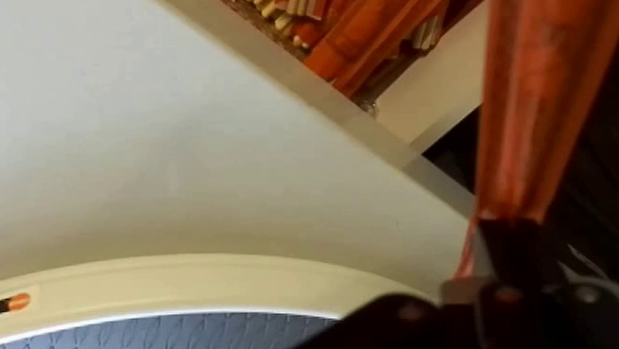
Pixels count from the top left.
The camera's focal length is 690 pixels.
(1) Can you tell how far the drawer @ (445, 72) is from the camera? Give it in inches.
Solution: ~16.0 in.
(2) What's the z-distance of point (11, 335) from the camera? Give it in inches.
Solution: ~11.8 in.
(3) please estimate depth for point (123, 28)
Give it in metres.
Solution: ~0.255 m.
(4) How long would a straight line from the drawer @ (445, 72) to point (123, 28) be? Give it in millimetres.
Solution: ~211 mm.
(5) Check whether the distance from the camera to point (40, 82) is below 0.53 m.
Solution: Yep.
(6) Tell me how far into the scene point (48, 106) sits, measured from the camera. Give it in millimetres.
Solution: ~270 mm.
